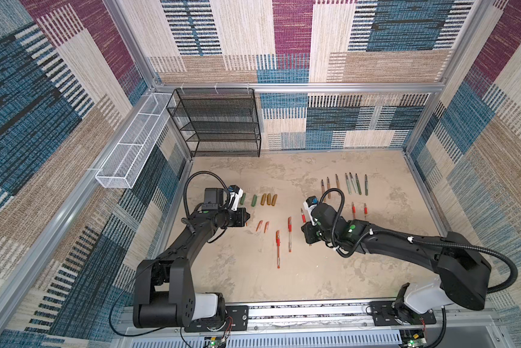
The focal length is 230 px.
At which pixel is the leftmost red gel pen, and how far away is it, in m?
(278, 240), 0.910 m
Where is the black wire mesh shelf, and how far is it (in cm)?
(214, 122), 111.2 cm
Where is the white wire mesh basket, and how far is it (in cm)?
(123, 167), 71.9 cm
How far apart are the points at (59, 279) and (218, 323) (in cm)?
41.8
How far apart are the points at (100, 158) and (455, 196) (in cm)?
125.8
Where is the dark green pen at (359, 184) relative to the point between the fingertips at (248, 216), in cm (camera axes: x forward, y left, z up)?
18.5, -49.0, 11.4
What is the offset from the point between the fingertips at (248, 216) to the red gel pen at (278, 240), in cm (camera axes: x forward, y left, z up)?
1.3, -11.7, -10.0
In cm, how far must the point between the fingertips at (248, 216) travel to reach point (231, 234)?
12.1
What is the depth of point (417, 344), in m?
0.703
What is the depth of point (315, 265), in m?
0.853
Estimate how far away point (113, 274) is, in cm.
73.7
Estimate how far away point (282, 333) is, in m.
0.729
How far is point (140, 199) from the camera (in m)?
0.864
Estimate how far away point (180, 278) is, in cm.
42.8
